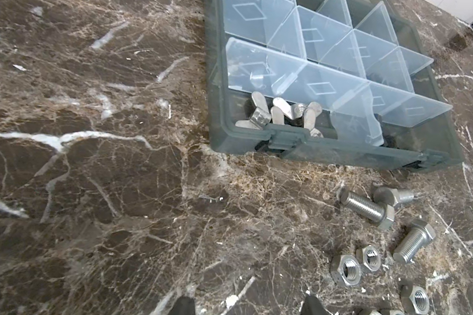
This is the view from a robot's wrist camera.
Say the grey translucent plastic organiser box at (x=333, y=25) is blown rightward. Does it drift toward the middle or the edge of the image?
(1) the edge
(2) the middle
1
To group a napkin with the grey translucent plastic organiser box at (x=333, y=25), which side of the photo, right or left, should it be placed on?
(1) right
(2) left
1
